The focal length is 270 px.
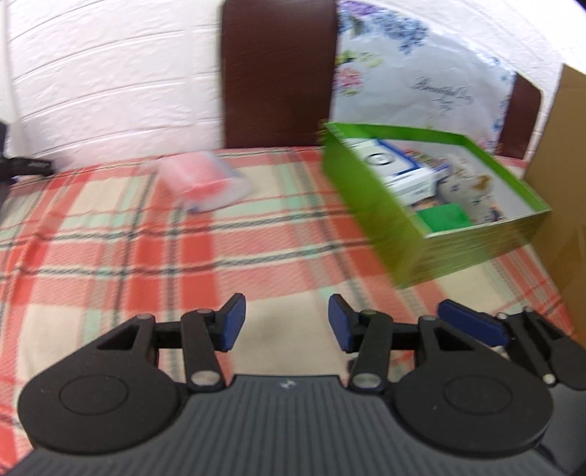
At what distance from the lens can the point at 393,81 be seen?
1.211 feet

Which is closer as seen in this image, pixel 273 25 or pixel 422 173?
pixel 422 173

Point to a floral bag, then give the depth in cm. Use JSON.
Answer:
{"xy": [421, 84], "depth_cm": 37.9}

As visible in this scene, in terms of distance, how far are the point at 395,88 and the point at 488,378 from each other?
45.4cm

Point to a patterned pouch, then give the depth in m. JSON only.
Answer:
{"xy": [471, 188], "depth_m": 0.254}

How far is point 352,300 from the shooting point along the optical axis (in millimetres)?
211

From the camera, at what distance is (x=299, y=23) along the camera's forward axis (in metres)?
0.29

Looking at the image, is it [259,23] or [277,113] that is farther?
[277,113]

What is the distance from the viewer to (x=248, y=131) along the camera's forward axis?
0.39 metres

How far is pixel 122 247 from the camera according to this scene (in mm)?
233

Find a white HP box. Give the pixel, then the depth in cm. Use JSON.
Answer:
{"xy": [396, 170], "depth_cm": 27.1}

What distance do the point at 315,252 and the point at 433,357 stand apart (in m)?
0.18

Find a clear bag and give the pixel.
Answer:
(201, 181)

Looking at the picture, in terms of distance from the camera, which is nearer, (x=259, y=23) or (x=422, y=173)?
(x=422, y=173)

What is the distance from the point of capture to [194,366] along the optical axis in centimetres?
6.5

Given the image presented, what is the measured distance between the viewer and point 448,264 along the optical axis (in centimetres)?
22.3

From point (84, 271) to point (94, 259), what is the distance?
0.02m

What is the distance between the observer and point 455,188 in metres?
0.28

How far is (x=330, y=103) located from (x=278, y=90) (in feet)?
0.27

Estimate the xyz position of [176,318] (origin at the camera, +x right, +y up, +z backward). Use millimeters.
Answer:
(-83, -62, -190)

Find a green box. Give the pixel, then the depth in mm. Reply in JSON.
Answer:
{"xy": [385, 216], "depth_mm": 230}

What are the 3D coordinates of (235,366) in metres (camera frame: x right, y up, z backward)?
(-0.034, -0.088, -0.168)

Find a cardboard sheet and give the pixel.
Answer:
(560, 205)
